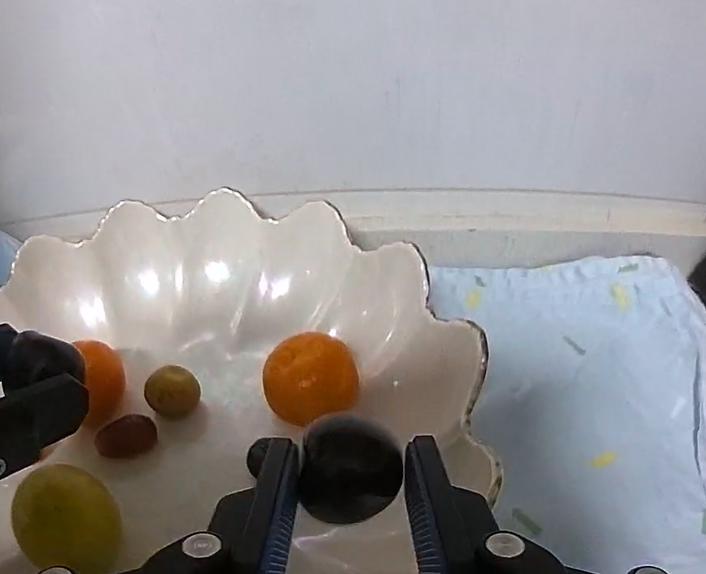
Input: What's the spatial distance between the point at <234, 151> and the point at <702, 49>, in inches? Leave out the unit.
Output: 11.9
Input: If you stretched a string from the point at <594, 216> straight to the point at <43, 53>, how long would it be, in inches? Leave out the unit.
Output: 14.3
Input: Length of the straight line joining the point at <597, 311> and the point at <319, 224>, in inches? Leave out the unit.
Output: 6.7
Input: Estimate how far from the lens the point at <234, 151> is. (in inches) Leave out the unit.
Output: 11.1
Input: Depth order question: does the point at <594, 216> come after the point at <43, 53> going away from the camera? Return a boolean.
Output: True
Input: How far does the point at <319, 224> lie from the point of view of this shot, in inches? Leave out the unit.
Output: 10.4
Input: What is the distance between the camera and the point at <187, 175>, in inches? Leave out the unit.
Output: 11.4
